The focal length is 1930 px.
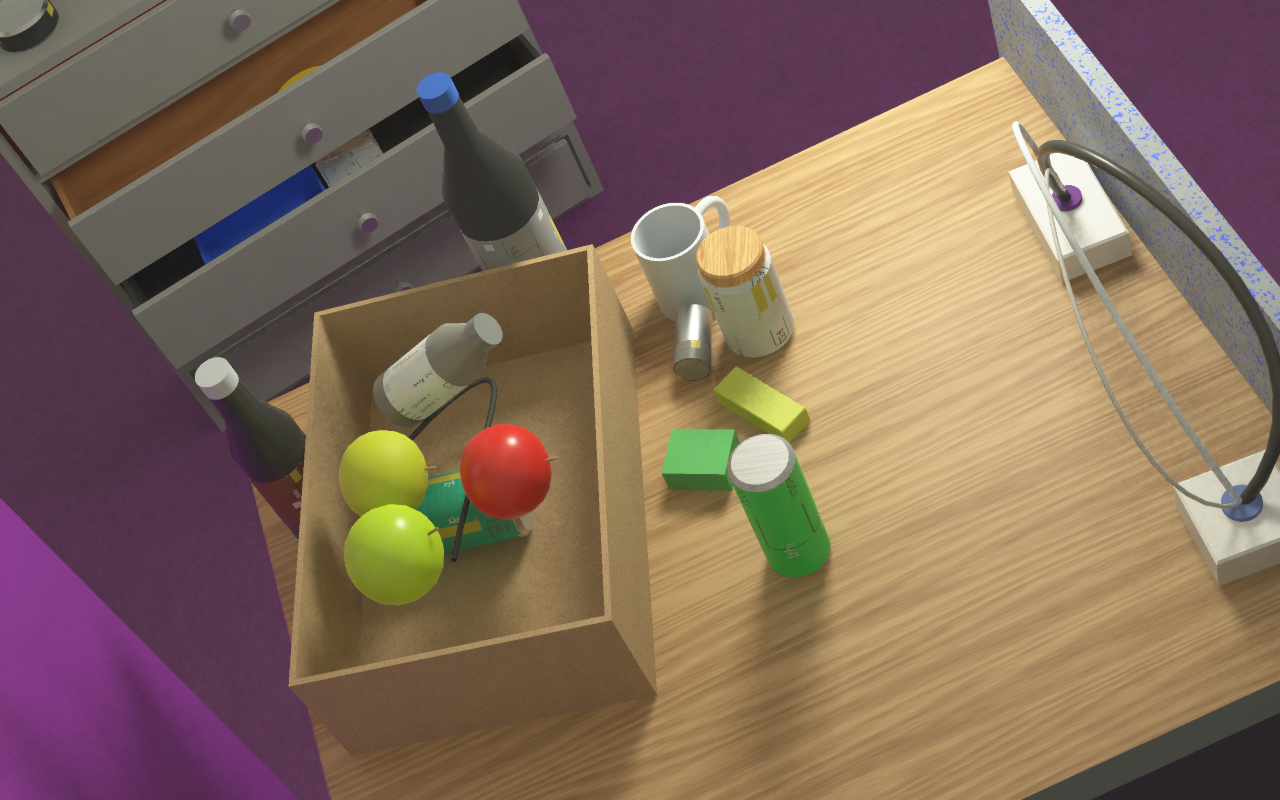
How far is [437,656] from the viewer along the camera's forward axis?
145.9 cm

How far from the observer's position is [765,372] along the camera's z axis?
1683 millimetres

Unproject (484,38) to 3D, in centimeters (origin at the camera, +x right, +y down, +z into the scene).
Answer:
(-20.9, -48.6, 260.0)

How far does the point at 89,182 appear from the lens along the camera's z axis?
2.657 m

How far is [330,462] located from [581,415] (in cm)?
22.4

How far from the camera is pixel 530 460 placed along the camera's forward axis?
5.053 feet

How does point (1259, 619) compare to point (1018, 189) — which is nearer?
point (1259, 619)

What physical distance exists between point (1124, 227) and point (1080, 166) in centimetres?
8.2

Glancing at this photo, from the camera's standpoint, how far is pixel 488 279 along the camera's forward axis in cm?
168.8

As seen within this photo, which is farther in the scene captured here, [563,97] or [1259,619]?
[563,97]

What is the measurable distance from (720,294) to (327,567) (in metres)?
0.399

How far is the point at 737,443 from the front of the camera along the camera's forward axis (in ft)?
5.353

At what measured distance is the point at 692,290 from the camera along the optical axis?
5.607 feet

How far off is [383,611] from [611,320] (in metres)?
0.317

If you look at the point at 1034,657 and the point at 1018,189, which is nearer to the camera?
the point at 1034,657

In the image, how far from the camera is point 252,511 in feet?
9.336

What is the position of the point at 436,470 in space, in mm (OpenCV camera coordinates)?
(-181, 63, 1723)
